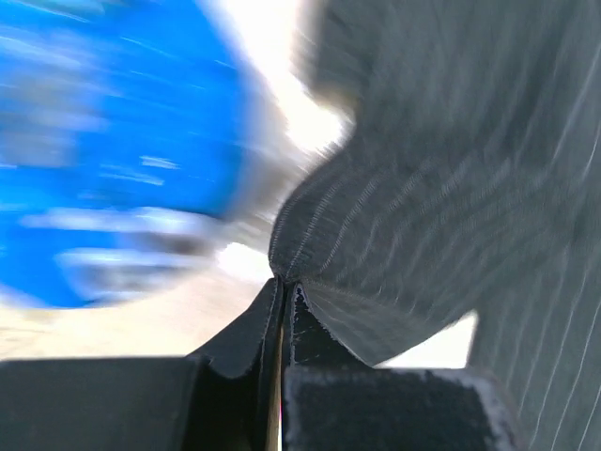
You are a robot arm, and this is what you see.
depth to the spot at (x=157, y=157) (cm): 18.8
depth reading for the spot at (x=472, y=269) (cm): 21.2
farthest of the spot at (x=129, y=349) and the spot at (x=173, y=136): spot at (x=129, y=349)
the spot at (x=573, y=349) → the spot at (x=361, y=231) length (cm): 13.9
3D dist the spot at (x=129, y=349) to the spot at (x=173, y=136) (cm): 13.0
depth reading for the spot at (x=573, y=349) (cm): 20.6
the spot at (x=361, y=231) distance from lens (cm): 20.6
